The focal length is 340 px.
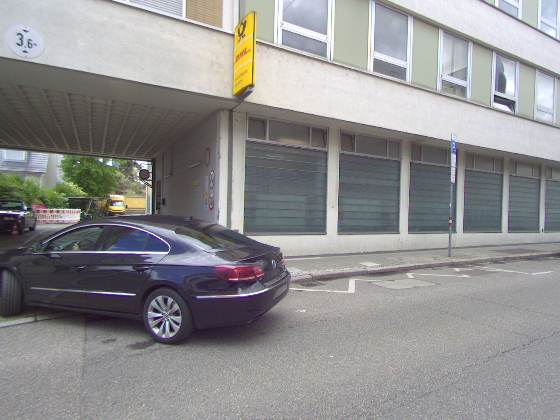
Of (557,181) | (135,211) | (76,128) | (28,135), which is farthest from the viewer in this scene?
(135,211)

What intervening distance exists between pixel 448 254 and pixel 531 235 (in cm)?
974

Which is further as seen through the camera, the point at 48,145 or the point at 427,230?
the point at 48,145

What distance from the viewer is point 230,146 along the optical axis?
31.9 feet

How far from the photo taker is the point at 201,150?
36.2 ft

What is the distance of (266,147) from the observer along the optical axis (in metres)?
10.4

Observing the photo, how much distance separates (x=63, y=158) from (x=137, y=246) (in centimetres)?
4545

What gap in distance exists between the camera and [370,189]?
486 inches

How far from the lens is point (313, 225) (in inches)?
445

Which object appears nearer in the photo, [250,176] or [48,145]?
[250,176]

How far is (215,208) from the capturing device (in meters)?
9.71

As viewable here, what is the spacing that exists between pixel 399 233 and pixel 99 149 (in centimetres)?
1549

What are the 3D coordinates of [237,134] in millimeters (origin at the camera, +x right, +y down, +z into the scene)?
(-1216, -2069, 9835)

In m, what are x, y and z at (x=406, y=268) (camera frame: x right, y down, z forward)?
(3.50, 1.55, 9.45)

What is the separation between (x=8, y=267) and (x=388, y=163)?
37.3ft

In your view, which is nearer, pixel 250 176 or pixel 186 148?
pixel 250 176

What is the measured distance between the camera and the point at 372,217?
498 inches

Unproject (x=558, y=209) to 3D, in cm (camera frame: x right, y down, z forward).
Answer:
(1558, -1, 1901)

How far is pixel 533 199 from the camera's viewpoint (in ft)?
57.9

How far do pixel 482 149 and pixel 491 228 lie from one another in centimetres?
363

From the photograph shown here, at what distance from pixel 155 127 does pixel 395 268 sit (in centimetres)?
960

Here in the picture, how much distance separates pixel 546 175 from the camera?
1815 centimetres

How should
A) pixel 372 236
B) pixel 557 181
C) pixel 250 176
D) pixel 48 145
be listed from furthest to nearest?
pixel 557 181 → pixel 48 145 → pixel 372 236 → pixel 250 176
